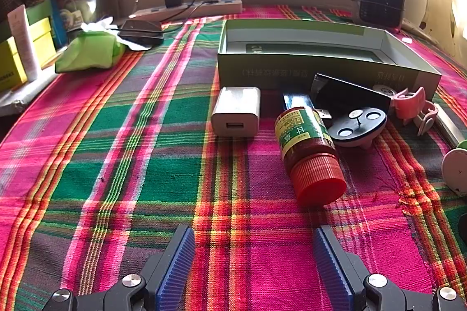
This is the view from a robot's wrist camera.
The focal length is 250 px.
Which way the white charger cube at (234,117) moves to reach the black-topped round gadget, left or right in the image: right.
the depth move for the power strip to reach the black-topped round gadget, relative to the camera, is closer
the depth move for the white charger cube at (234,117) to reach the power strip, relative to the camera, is farther
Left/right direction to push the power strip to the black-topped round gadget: right.
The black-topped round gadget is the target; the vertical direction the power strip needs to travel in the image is down.
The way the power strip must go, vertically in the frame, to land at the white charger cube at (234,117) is down.
